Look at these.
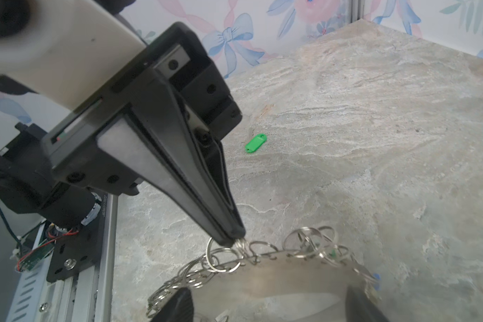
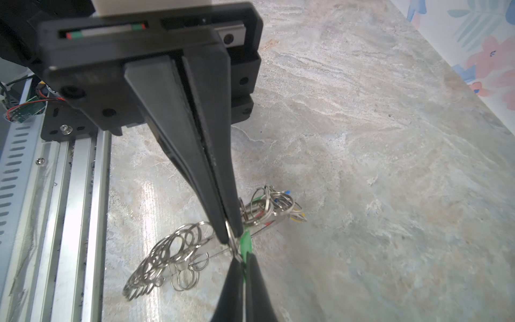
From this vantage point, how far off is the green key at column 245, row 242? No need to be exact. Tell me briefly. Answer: Its depth is about 4 in.
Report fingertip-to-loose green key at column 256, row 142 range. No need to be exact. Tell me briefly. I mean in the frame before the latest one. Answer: approx 13 in
